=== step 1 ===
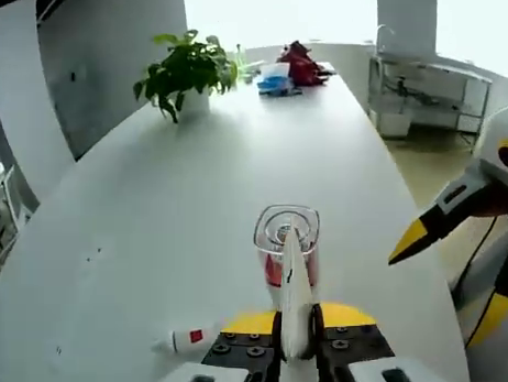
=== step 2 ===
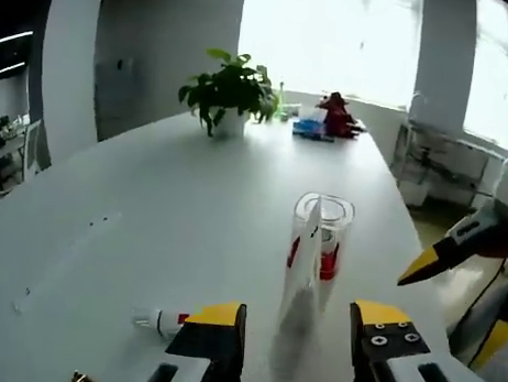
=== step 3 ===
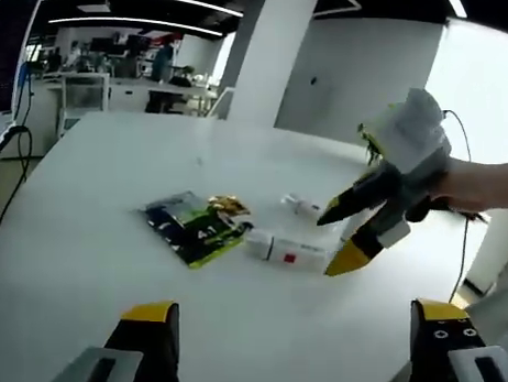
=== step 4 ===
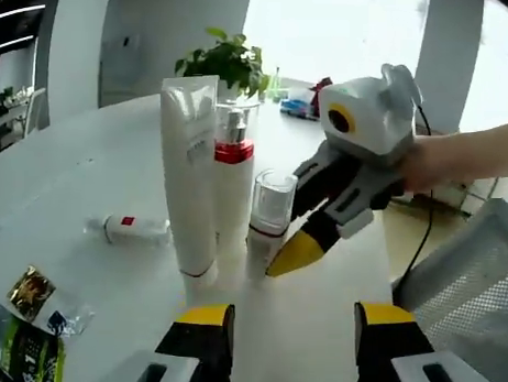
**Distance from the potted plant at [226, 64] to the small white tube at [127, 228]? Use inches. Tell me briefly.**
Best guess: 30.2 in.

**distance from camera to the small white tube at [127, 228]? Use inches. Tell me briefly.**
About 9.3 in.

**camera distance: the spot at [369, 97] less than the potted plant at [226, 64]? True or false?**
true

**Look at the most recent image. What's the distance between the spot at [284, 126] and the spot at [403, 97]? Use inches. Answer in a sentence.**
It comes to 27.0 in.

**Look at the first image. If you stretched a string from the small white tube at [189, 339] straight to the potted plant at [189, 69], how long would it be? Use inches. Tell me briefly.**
Around 29.7 in.

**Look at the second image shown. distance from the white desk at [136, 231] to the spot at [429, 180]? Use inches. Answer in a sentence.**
The distance is about 86.4 in.

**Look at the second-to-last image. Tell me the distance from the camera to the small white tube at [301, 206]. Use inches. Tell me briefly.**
Close to 17.9 in.

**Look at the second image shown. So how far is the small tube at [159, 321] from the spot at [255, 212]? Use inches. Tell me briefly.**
Looks like 10.9 in.

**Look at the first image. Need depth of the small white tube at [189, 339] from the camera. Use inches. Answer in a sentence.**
I'd say 8.5 in.

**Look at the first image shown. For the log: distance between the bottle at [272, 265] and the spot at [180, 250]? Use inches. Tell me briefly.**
Roughly 10.1 in in a straight line.

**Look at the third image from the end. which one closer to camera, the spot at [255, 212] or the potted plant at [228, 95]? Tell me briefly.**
Looks like the spot at [255, 212].

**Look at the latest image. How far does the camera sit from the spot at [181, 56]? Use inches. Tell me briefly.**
Close to 91.7 in.

